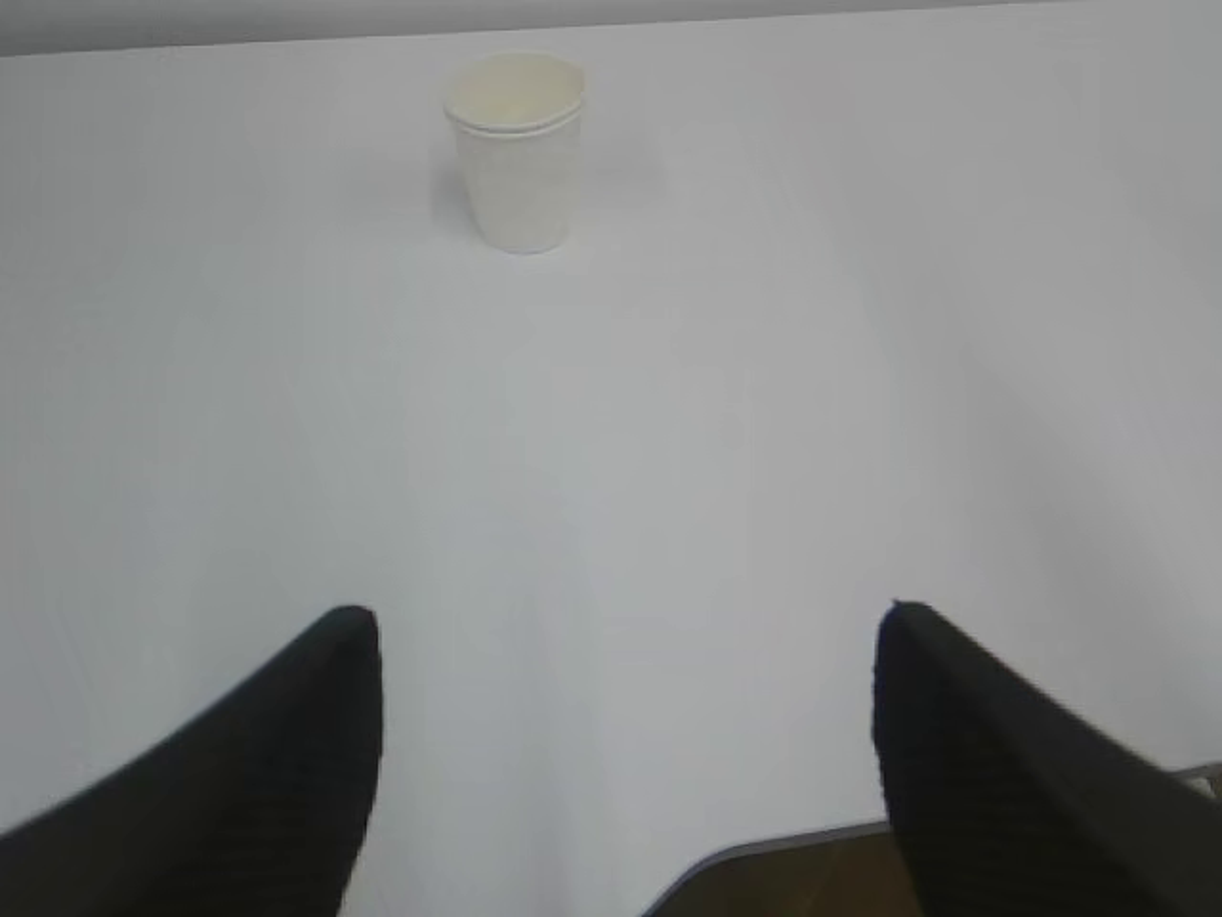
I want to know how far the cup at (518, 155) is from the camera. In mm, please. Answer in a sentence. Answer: The cup at (518, 155) is at a depth of 468 millimeters.
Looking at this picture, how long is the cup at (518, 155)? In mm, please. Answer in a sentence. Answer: Measured along its longest side, the cup at (518, 155) is about 103 millimeters.
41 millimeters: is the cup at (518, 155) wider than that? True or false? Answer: True.
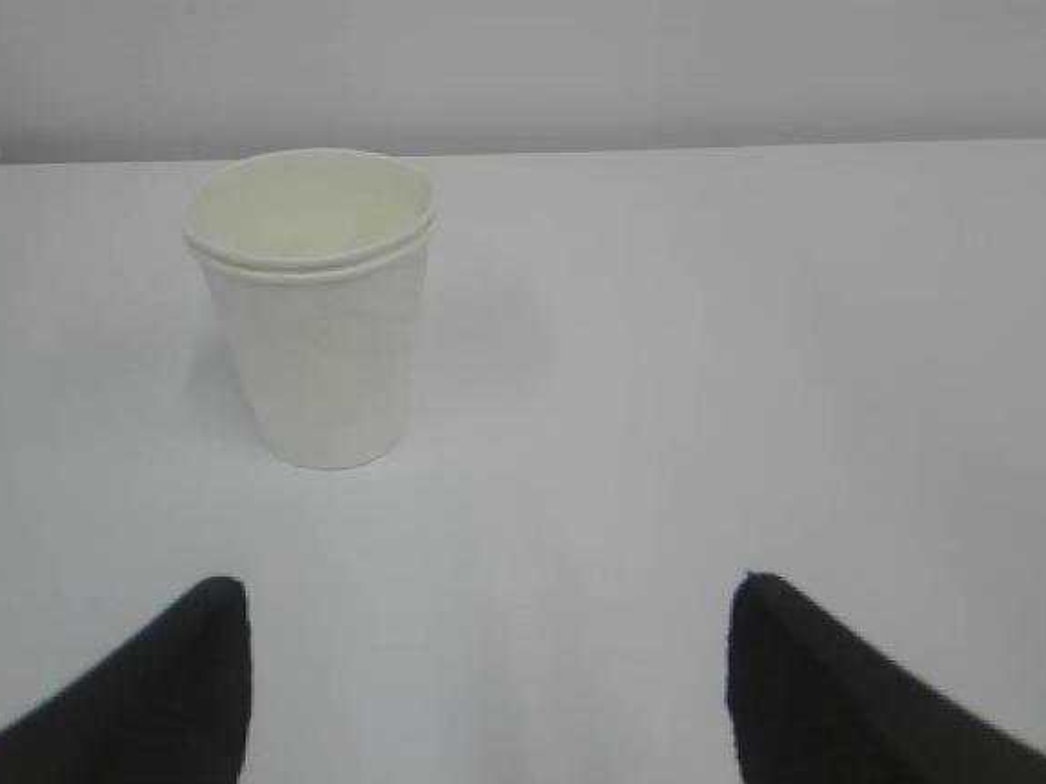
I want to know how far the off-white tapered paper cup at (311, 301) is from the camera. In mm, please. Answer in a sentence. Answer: The off-white tapered paper cup at (311, 301) is at a depth of 247 millimeters.
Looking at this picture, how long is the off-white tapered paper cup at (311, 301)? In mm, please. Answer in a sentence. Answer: Measured along its longest side, the off-white tapered paper cup at (311, 301) is about 100 millimeters.
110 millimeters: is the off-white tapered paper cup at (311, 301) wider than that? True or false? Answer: False.
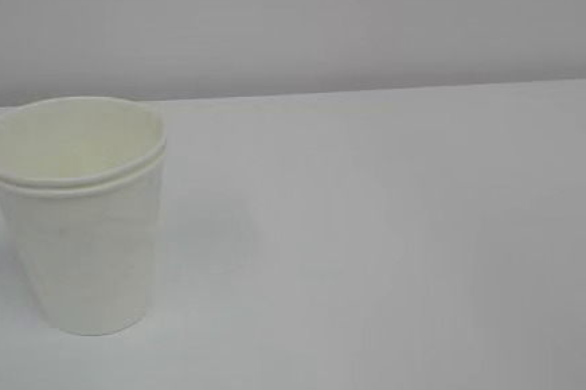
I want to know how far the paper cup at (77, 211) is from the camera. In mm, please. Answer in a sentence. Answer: The paper cup at (77, 211) is at a depth of 246 millimeters.
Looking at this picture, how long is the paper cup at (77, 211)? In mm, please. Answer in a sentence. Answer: Measured along its longest side, the paper cup at (77, 211) is about 99 millimeters.
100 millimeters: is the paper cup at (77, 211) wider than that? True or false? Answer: False.
